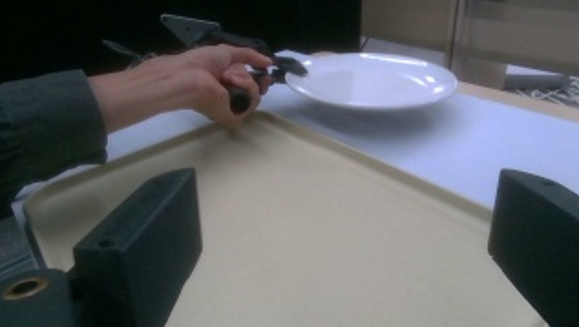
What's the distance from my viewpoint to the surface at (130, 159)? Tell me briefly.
Looks like 41.9 cm.
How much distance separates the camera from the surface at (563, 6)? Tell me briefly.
Looks like 99.4 cm.
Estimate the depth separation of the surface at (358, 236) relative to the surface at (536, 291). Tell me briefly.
Approximately 21.4 cm.
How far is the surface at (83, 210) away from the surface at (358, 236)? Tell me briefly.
Somewhere around 24.1 cm.
